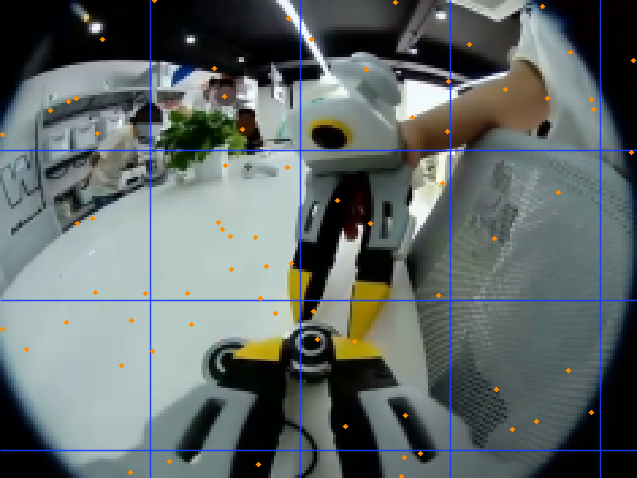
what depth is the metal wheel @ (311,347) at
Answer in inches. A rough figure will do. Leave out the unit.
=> 5
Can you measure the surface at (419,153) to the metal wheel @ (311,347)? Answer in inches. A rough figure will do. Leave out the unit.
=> 8
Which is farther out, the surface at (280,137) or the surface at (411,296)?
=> surface at (280,137)
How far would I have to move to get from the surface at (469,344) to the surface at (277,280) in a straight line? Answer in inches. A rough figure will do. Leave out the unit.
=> 7
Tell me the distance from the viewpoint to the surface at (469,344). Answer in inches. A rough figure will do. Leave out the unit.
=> 5
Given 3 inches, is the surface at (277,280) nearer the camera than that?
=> No.
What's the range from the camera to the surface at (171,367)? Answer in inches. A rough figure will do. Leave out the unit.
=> 4
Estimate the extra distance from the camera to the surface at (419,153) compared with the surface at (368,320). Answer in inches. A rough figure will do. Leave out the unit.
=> 2
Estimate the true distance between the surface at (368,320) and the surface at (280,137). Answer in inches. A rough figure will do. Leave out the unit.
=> 83
